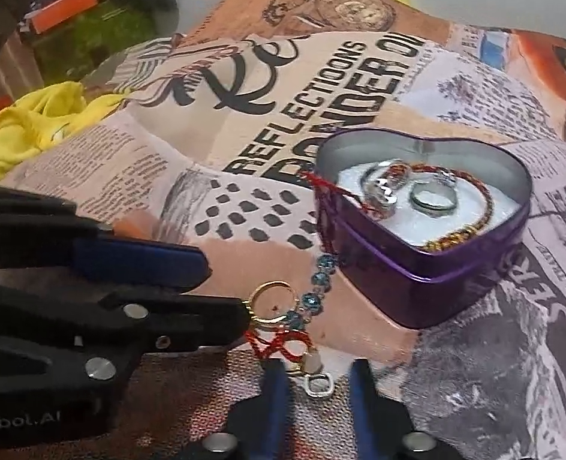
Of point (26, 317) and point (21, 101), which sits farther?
point (21, 101)

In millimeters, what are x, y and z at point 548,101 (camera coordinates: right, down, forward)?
(266, -145, 294)

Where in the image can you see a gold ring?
[271, 299]

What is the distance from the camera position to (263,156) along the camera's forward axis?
23.4 centimetres

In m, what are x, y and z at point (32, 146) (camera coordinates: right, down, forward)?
(-0.415, -0.154, 0.505)

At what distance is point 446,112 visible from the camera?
0.832ft

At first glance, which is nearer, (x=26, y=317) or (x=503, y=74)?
(x=26, y=317)

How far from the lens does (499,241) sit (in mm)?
117

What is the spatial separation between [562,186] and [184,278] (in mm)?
222

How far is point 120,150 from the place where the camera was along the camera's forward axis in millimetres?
206

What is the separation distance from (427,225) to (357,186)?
0.04m

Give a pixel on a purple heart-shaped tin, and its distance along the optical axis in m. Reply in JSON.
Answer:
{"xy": [420, 275], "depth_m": 0.112}

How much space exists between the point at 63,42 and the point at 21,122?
1.12 m

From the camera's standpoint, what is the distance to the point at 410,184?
16.1 cm

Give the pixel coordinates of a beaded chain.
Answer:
(324,269)

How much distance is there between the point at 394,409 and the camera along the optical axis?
0.09 metres

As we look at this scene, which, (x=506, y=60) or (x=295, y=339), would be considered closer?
(x=295, y=339)

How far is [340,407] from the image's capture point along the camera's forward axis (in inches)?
4.35

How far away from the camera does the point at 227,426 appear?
0.271ft

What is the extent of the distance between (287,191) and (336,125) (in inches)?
3.18

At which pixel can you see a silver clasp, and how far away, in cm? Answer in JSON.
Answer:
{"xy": [321, 384], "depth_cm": 11.8}

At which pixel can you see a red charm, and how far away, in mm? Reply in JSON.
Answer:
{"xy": [279, 344], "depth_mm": 131}
